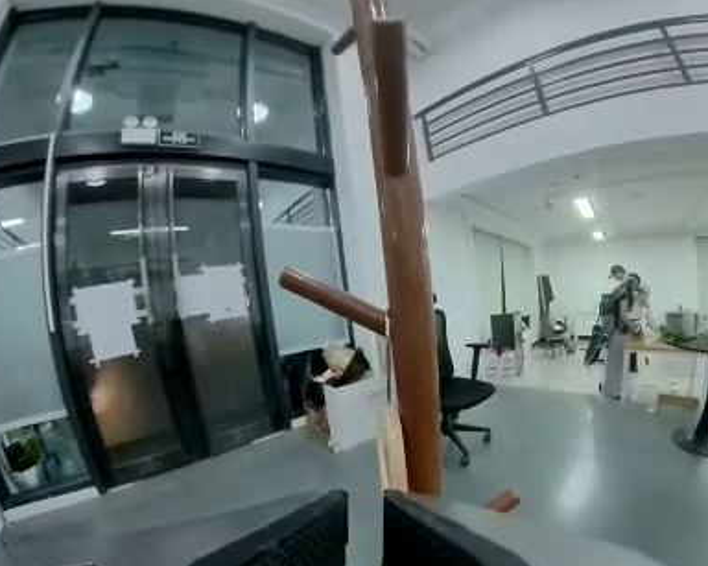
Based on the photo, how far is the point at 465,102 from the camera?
3536 mm

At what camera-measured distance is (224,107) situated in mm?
2738

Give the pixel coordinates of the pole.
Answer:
(397, 247)

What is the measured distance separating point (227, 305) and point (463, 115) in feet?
12.491

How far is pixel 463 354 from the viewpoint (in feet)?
13.893

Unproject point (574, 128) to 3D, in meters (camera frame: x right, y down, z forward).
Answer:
(2.232, -1.750, 2.414)

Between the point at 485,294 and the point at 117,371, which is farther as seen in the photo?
the point at 485,294

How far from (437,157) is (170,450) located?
15.166 ft

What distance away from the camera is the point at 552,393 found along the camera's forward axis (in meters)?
2.784

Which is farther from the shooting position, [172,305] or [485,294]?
[485,294]

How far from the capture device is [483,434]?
82.55 inches

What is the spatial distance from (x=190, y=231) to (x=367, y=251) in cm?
179.6

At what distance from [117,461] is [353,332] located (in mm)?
2694

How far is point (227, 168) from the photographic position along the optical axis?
2.601 metres

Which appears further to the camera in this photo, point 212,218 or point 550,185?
point 550,185

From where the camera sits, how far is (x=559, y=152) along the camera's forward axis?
8.378 ft

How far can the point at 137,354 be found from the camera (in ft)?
6.221

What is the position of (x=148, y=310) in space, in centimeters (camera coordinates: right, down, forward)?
(-168.1, 15.1, 201.3)
